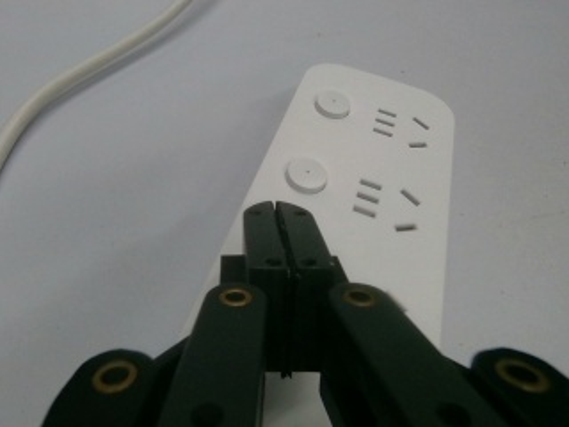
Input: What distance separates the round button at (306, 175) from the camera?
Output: That's 13.5 cm.
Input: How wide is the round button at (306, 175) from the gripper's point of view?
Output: Maybe 1.5 cm.
